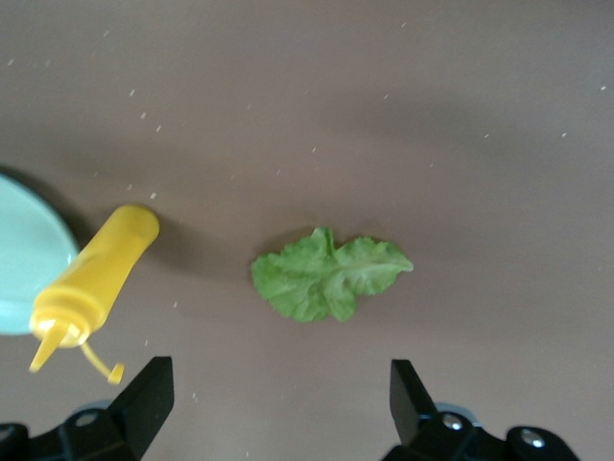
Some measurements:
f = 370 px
Suppose someone pokes the yellow squeeze bottle at pixel <73, 306> so it slides right in the picture; does it go toward the centre or away from the centre of the frame? Answer: Toward the centre.
If a detector's box for the green lettuce leaf landed squarely on the yellow squeeze bottle at pixel <73, 306>, is the box displaced to the right or left of where it belongs? Answer: Left.
Rebuilding this photo as paper cutout layers, should the yellow squeeze bottle at pixel <73, 306> be placed behind the green lettuce leaf? Answer: No.
If you ran a tape measure from the lens to each object, which of the green lettuce leaf or the yellow squeeze bottle at pixel <73, 306> would give the larger reading? Answer: The green lettuce leaf.
